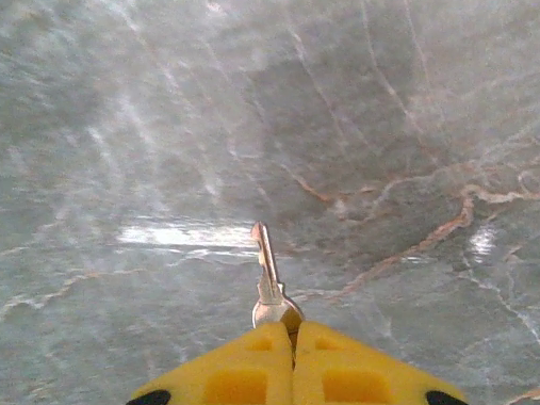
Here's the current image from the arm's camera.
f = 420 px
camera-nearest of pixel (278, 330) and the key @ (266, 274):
pixel (278, 330)
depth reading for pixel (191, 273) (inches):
5.0
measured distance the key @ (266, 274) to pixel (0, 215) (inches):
3.4
